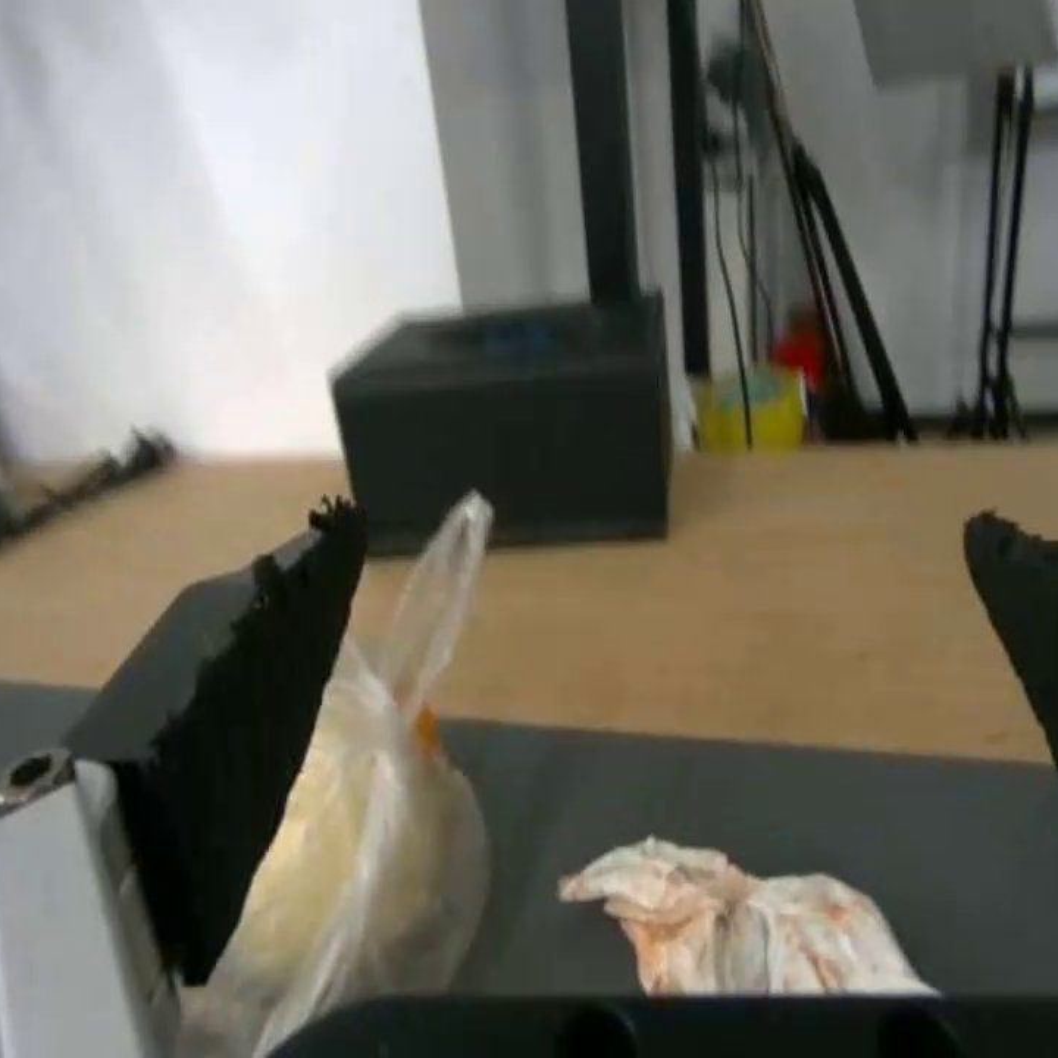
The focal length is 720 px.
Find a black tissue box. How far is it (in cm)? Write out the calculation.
Pixel: (507, 412)
Endpoints: (341, 436), (668, 414)
Apparent size = √((668 - 341)² + (436 - 414)²) = 328 px
Physical size ≈ 19.2 cm
Distance from the camera = focal length × physical size / apparent size = 720 × 19.2 / 328 = 42.1 cm
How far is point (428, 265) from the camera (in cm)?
56.1
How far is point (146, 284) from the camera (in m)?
0.633
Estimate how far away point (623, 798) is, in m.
0.280
